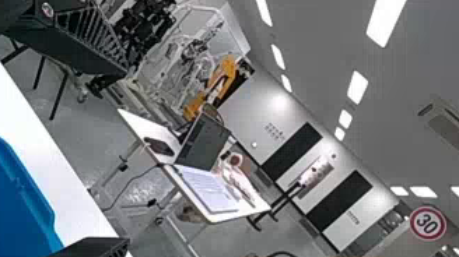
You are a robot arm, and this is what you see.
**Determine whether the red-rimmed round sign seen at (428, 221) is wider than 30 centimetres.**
yes

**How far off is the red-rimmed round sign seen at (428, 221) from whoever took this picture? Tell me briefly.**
Looking through the camera, the red-rimmed round sign seen at (428, 221) is about 414.9 centimetres away.

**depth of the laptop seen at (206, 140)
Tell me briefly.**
The laptop seen at (206, 140) appears at a camera distance of 128.5 centimetres.

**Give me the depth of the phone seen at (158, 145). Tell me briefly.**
Seen from the camera, the phone seen at (158, 145) lies at a depth of 120.9 centimetres.

